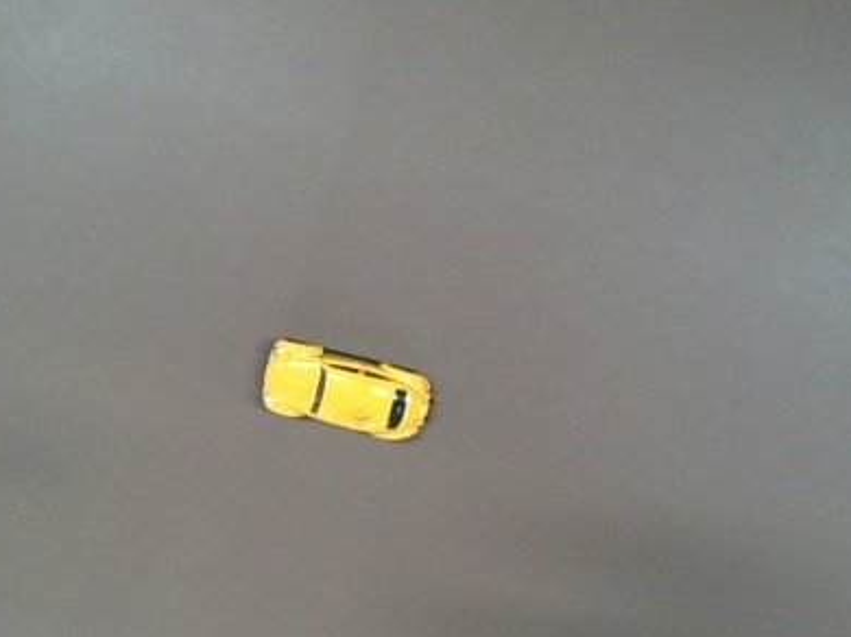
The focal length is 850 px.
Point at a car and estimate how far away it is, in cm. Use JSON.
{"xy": [350, 391], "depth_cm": 51.7}
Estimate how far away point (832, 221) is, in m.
0.517
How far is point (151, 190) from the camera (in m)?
0.533
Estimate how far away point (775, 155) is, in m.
0.511
